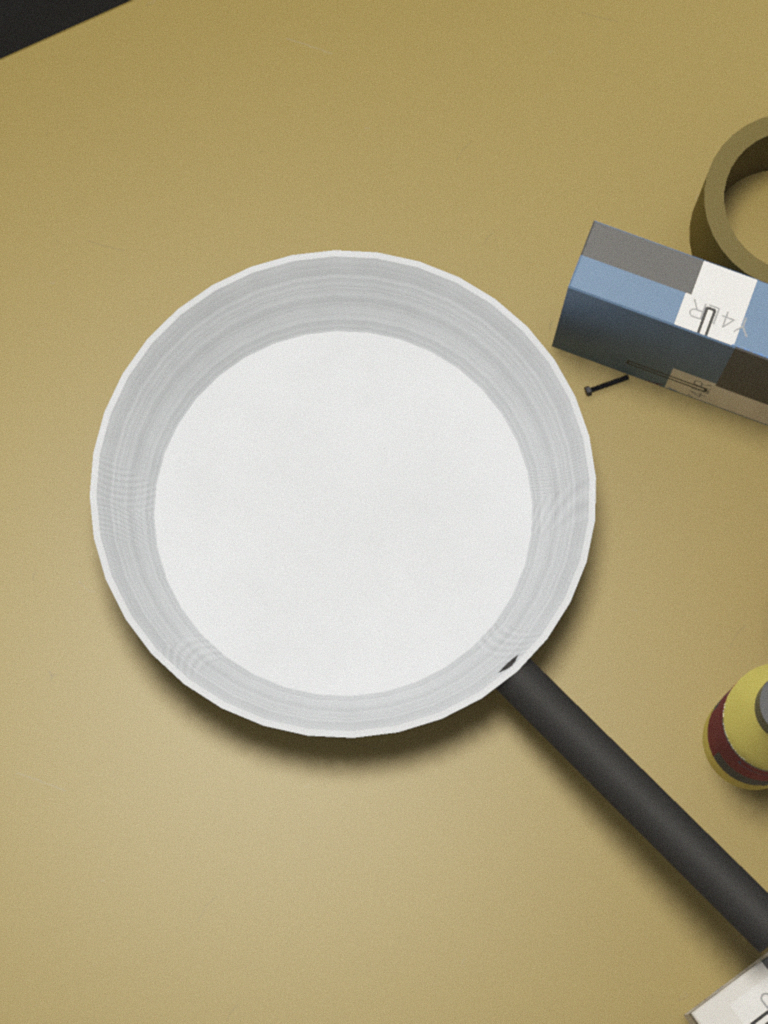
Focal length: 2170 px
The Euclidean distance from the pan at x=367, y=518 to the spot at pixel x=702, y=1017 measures 28.5 cm.
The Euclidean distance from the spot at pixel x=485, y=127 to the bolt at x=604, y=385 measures 15.3 cm.
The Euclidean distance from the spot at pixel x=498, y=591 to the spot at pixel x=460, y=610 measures 2.1 cm.
